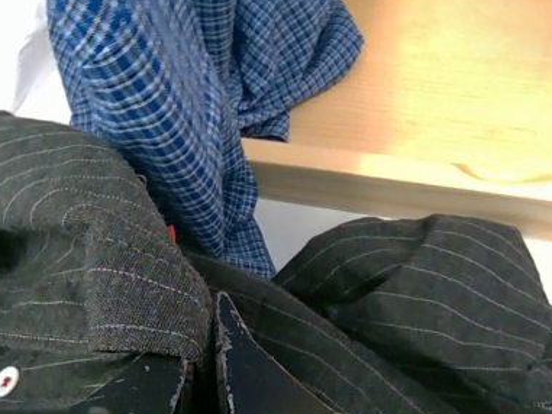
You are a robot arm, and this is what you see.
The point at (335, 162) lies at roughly 0.355 m from the camera.
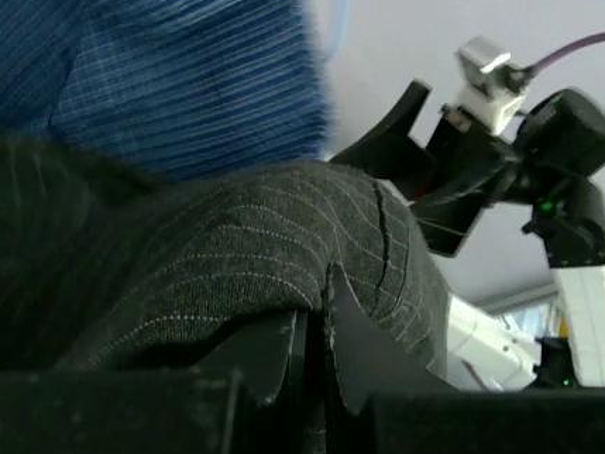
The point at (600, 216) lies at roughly 0.503 m from the camera.
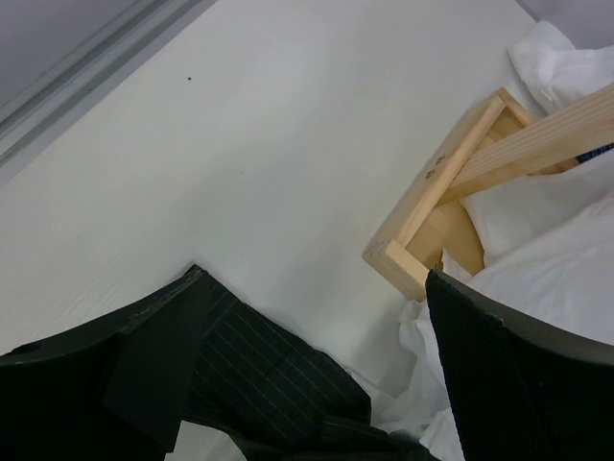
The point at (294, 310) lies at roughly 0.346 m from the camera.
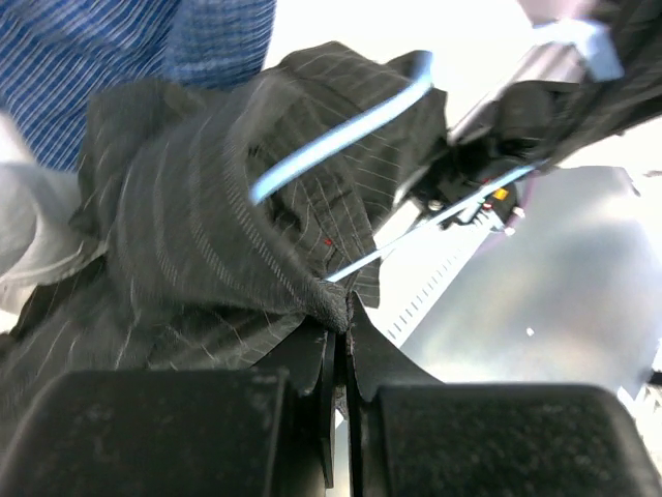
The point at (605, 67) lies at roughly 0.169 m from the camera.
